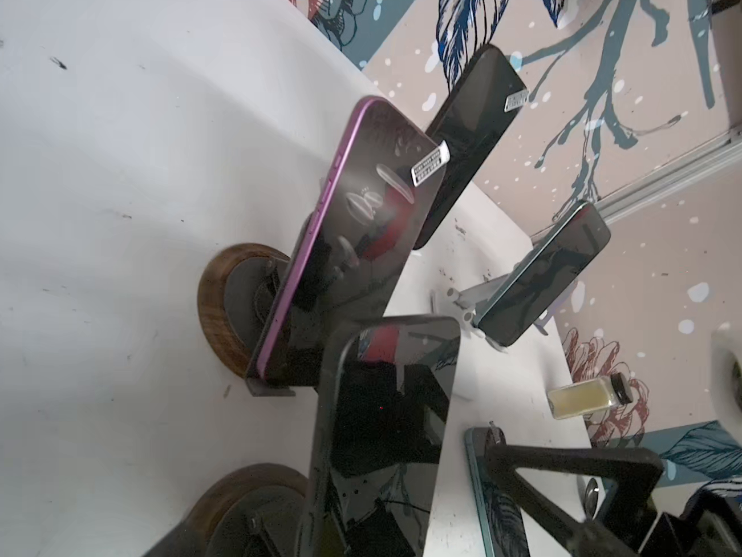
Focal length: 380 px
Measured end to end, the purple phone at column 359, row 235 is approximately 14cm.
